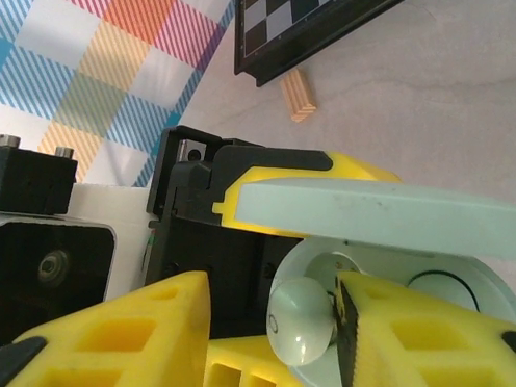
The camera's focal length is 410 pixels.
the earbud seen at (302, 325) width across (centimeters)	1.5
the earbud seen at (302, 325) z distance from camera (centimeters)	8.9
